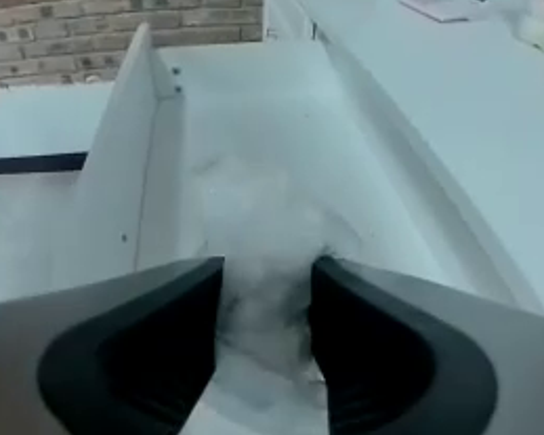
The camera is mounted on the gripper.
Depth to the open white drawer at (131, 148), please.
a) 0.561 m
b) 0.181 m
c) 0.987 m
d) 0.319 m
d) 0.319 m
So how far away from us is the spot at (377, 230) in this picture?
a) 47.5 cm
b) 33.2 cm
b) 33.2 cm
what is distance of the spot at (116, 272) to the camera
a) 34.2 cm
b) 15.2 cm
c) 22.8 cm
c) 22.8 cm
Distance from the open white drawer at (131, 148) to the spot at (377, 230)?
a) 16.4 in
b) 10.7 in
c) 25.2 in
b) 10.7 in
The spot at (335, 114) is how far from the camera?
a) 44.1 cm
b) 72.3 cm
a) 44.1 cm
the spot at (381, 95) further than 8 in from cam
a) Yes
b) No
a) Yes
